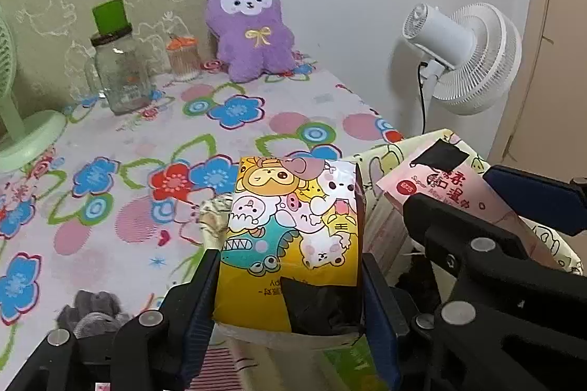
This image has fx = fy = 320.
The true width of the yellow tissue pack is 1.8 inches.
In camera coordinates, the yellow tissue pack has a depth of 4.5 inches.
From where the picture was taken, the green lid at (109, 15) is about 15.2 inches away.
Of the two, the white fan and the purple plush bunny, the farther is the white fan.
